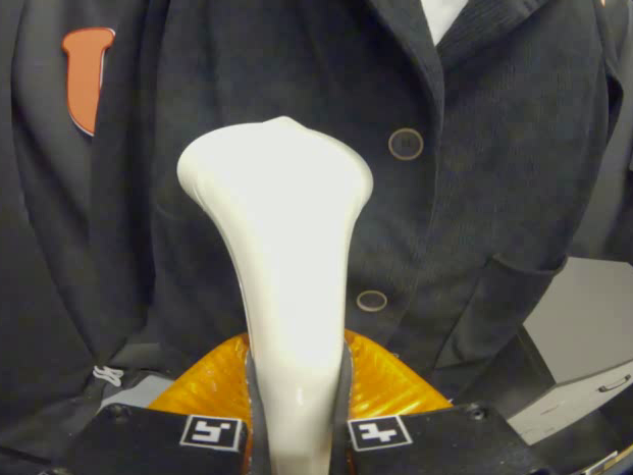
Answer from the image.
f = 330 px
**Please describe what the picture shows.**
A gripper with black-and-white markers holds a glossy white object upright in front of a dark buttoned jacket.

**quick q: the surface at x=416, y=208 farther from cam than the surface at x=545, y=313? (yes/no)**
No

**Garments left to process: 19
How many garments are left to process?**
There are 19 garments left to process.

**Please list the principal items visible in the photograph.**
Dark jacket, glossy white object, gripper, orange item, grey-white cabinet

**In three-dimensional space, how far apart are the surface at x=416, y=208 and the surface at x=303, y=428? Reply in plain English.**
6.3 inches or so.

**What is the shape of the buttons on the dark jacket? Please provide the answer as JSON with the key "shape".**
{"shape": "round"}

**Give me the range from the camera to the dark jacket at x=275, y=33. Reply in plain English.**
Maybe 6.0 inches.

